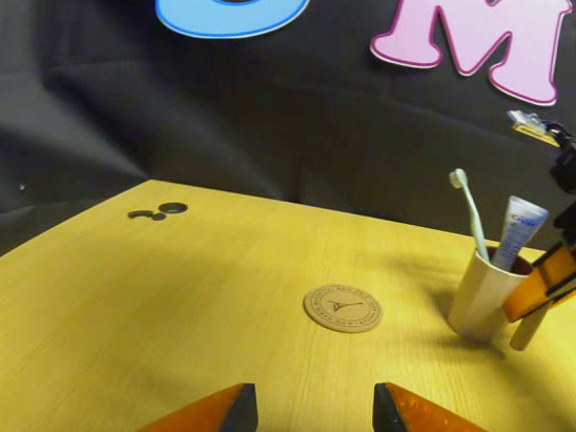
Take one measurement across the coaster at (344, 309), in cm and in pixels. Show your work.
True size ≈ 9.3 cm
Edges: (304, 299), (381, 318)
Size in the image = √((381 − 304)² + (318 − 299)²) = 79 px
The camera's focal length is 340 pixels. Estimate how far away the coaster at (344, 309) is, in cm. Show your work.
Depth = focal length × true size ÷ size in the image = 340 × 9.3 ÷ 79 = 40.0 cm
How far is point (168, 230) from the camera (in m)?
0.495
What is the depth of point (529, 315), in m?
0.308
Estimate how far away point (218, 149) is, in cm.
64.4
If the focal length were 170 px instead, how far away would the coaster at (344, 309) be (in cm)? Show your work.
Depth = focal length × true size ÷ size in the image = 170 × 9.3 ÷ 79 = 20.0 cm
